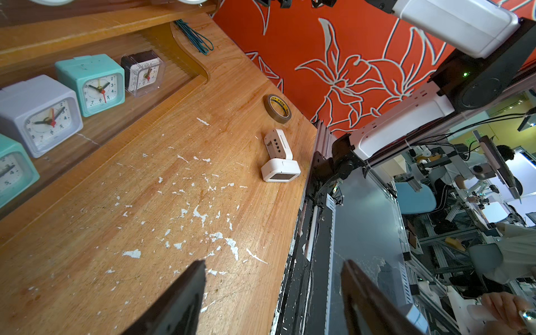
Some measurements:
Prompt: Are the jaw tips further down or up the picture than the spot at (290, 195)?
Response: down

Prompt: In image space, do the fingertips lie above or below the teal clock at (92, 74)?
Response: below

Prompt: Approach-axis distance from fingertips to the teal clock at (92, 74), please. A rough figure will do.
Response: 19 cm

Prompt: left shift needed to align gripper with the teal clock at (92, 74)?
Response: yes

